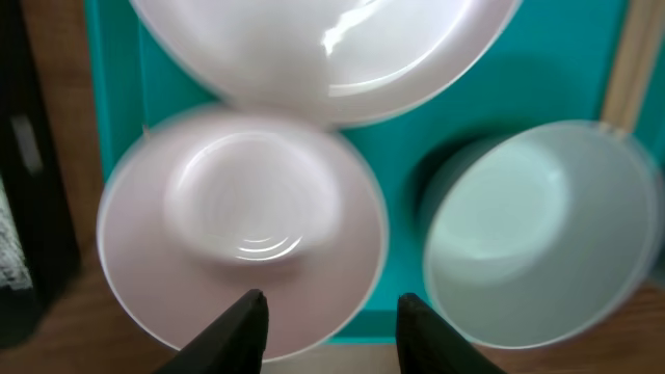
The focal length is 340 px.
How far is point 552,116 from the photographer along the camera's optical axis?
195mm

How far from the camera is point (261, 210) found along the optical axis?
183 mm

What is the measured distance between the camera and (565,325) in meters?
0.186

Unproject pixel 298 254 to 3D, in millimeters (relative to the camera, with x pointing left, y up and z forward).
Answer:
(19, -37, 191)

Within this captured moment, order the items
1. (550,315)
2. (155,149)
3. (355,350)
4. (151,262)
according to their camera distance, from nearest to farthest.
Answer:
(155,149)
(151,262)
(550,315)
(355,350)

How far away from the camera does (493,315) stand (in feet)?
0.653

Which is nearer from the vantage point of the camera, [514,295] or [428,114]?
[428,114]

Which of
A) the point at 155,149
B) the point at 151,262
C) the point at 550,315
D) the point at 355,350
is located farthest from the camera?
the point at 355,350

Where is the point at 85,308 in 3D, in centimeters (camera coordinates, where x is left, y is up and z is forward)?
(15.1, -7.3, 20.3)

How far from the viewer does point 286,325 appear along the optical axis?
0.184 meters

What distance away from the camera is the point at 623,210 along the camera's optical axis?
0.176m

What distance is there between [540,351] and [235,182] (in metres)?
0.251

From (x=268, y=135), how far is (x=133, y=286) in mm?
98

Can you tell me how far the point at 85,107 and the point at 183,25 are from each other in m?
0.071

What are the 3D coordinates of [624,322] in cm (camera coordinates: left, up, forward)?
(-21.7, -10.0, 24.8)

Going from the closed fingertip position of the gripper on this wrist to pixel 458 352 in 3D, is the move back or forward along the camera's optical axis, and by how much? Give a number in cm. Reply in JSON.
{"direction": "back", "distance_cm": 3.4}

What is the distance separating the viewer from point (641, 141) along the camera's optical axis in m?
0.198

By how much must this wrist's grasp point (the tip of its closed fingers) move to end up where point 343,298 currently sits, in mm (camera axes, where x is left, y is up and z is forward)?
(-6, -23, 79)

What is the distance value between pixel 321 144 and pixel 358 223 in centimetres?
4.4

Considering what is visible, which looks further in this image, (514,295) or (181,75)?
(514,295)

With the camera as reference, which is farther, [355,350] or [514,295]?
[355,350]

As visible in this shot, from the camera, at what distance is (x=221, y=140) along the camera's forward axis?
17.0 cm

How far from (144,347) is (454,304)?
195 mm

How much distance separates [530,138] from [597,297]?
0.313ft

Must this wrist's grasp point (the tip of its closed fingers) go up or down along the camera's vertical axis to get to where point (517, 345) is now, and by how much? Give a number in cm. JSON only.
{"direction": "down", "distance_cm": 5.3}

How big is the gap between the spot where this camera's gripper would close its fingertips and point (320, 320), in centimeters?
9.1

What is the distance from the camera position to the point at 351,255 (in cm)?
17.4
